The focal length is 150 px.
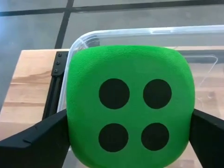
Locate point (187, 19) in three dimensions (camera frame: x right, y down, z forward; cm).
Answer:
(73.3, -62.5, 143.3)

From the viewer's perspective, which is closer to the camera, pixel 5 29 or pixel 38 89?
pixel 38 89

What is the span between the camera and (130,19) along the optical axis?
1.527m

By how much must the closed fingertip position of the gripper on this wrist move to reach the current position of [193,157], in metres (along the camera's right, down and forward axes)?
(0.123, 0.104, 0.137)

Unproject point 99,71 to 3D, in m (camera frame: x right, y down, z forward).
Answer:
(-0.007, -0.007, 0.083)

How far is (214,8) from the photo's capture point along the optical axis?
1.435 metres

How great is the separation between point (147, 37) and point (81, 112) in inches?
5.15

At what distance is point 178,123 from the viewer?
0.284 ft

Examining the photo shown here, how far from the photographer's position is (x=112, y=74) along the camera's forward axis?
0.083 metres

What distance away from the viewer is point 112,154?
8.7 cm

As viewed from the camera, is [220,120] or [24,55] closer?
[220,120]

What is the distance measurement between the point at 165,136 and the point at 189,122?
0.059ft

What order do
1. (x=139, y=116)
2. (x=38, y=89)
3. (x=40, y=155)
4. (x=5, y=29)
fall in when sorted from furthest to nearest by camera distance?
(x=5, y=29)
(x=38, y=89)
(x=139, y=116)
(x=40, y=155)

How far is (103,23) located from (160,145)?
5.189ft

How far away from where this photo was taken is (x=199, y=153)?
8.4 cm

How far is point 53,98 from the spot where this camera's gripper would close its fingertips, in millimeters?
237

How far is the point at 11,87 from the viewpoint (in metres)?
0.350

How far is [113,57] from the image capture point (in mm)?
82

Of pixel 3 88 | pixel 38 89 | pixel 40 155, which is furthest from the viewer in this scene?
pixel 3 88

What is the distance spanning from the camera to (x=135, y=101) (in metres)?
0.085

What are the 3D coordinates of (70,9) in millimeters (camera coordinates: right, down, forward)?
(-441, -788, 1609)

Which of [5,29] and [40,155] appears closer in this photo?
[40,155]

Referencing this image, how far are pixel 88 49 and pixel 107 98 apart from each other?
30mm

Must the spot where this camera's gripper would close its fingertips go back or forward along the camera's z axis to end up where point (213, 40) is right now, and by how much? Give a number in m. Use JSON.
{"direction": "forward", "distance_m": 0.058}

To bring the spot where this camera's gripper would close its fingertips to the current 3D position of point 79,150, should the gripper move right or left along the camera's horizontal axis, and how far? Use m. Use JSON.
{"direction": "left", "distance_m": 0.032}

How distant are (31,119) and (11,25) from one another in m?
1.763
